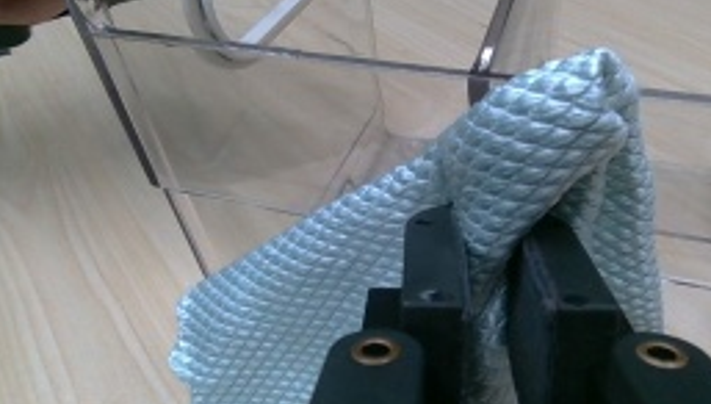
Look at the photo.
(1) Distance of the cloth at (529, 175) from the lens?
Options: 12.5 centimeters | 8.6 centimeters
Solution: 8.6 centimeters
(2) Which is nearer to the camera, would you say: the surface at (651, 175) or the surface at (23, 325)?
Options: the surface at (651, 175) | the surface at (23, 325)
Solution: the surface at (651, 175)
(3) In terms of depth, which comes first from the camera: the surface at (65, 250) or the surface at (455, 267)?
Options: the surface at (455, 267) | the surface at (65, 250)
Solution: the surface at (455, 267)
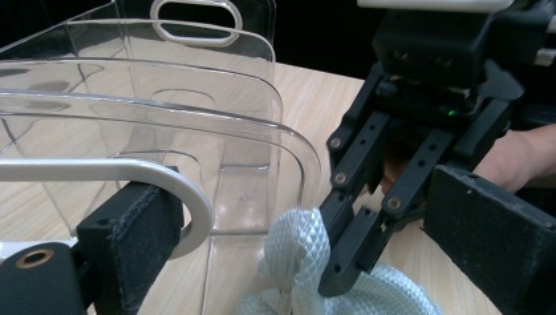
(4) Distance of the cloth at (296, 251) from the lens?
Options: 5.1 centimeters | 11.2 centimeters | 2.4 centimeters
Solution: 11.2 centimeters
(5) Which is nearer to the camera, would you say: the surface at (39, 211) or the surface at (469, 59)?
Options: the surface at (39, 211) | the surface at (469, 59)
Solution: the surface at (469, 59)
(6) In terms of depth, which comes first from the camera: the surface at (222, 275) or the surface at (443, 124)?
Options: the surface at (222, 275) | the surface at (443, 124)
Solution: the surface at (443, 124)
